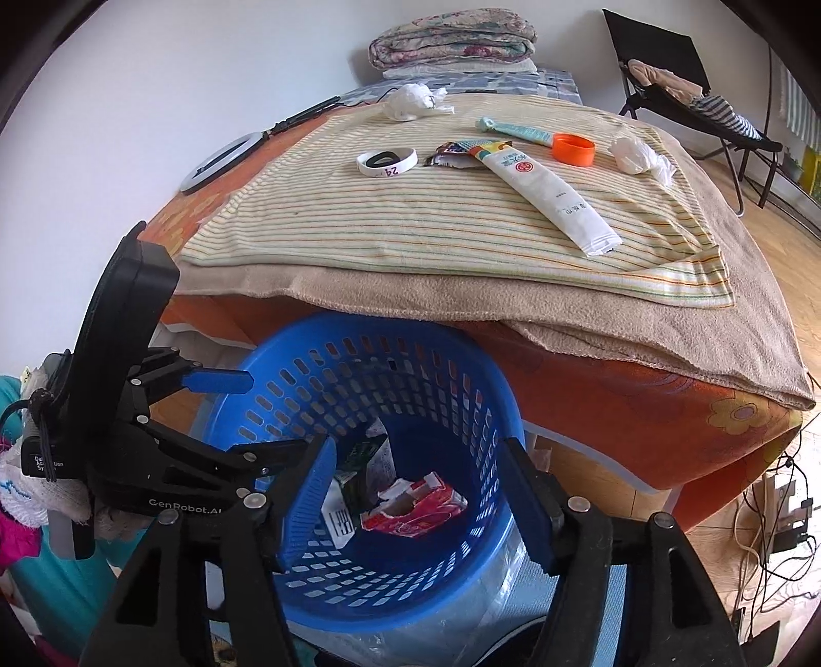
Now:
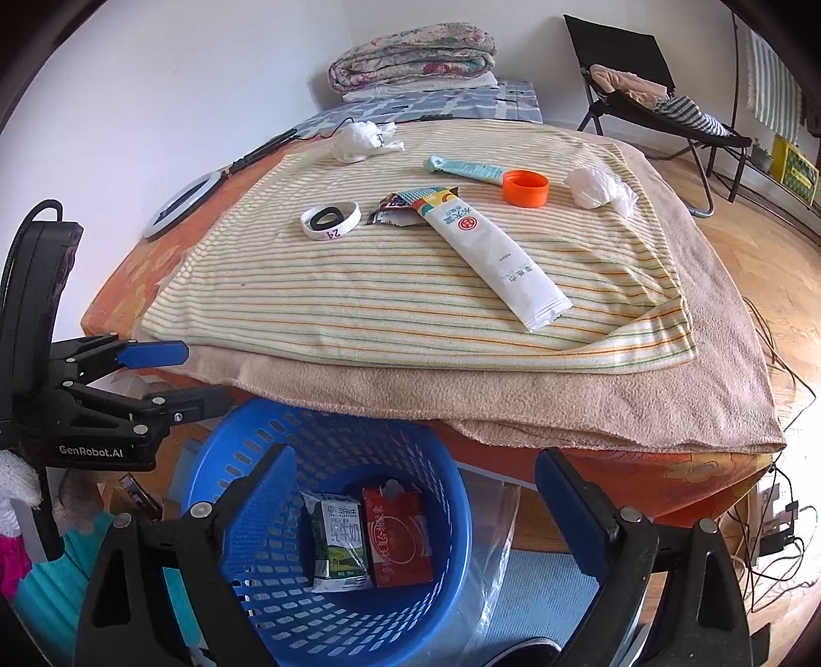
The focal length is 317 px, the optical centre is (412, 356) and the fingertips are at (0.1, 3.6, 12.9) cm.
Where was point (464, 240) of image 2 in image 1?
[521, 180]
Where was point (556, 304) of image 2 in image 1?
[609, 237]
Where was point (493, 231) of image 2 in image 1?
[549, 174]
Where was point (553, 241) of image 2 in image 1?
[601, 191]
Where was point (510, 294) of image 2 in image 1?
[567, 225]
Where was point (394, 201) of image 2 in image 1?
[451, 148]
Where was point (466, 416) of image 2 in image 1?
[533, 318]
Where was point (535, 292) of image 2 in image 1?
[590, 224]
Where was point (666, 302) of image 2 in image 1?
[705, 251]
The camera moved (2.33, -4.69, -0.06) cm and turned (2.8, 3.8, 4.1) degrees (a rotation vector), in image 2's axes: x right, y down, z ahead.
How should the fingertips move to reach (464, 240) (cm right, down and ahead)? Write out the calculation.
In image 1: (521, 180)
Lens distortion: too large to triangulate
Depth by eye ≈ 21.9 cm
Right of the camera ≈ 3.7 cm
Down from the camera ≈ -8.5 cm
From the fingertips = (right, down, depth) - fingertips = (3.7, -8.5, 21.9) - (0.1, 3.6, 12.9) = (3.6, -12.1, 9.0) cm
Between the fingers? no
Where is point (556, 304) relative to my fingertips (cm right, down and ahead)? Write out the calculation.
In image 1: (609, 237)
Lens distortion: too large to triangulate
Depth by eye ≈ 18.2 cm
Right of the camera ≈ 9.0 cm
Down from the camera ≈ -3.3 cm
From the fingertips = (right, down, depth) - fingertips = (9.0, -3.3, 18.2) - (0.1, 3.6, 12.9) = (8.9, -6.9, 5.3) cm
Between the fingers? no
